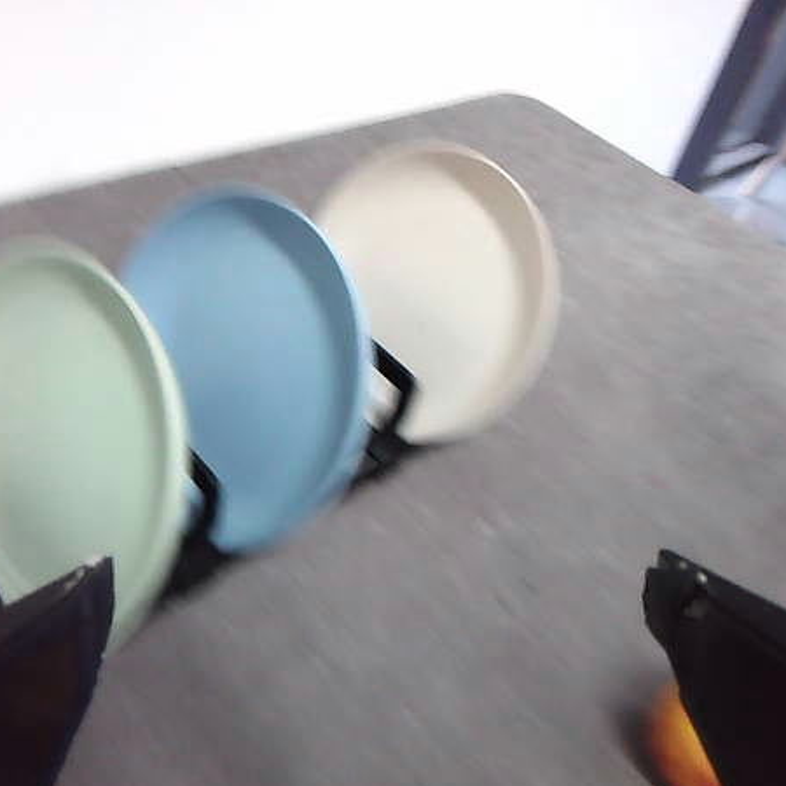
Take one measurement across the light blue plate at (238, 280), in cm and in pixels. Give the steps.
True size ≈ 19.5 cm
Edge pixels: (208, 192), (315, 510)
Apparent size = sqrt((315 - 208)^2 + (510 - 192)^2) = 336 px
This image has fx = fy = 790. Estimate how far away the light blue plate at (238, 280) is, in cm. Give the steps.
Depth = focal length * true size / apparent size = 790 * 19.5 / 336 = 45.8 cm
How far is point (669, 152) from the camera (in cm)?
161.4
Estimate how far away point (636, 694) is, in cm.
47.4
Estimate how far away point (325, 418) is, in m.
0.434
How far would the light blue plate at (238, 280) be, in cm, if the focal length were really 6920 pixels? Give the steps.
Depth = focal length * true size / apparent size = 6920 * 19.5 / 336 = 401.6 cm
